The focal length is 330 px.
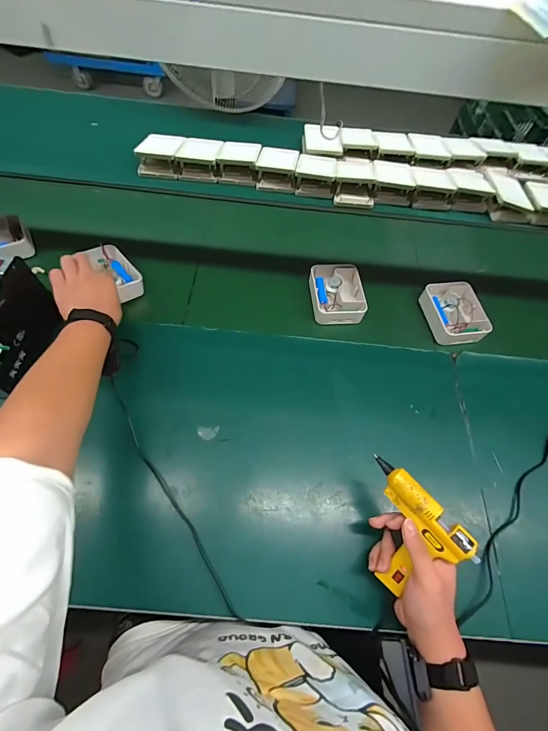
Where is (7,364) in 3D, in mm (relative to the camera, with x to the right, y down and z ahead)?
(-403, -2, 499)

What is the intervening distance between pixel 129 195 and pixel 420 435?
0.879m

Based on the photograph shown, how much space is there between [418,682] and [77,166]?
1.491 meters

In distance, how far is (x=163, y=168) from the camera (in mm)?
839

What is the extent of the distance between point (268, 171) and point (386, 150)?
1.192 ft

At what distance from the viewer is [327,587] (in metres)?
0.446

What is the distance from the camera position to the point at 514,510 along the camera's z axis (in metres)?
0.511

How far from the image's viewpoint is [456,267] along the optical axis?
807 mm

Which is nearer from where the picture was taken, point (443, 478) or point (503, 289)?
point (443, 478)

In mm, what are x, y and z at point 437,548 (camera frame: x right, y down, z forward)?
(196, 220, 395)

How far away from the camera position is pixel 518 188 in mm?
870

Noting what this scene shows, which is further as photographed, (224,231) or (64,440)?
(224,231)

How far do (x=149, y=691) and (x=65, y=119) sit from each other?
1.388 m

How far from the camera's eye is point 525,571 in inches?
18.63

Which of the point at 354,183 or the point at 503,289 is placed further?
the point at 503,289

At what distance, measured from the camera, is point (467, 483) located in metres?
0.525

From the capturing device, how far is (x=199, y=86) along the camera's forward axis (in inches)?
41.85

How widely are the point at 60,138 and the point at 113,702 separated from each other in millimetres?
1377

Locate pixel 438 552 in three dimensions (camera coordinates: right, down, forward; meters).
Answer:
(0.197, 0.224, 0.395)

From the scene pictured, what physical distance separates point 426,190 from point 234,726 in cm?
101.0

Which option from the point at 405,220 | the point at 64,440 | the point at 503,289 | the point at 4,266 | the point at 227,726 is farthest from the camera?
the point at 503,289

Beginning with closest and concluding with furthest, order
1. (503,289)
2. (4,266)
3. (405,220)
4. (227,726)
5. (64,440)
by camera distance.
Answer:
(227,726)
(64,440)
(4,266)
(405,220)
(503,289)

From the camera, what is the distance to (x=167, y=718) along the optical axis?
20.7 centimetres
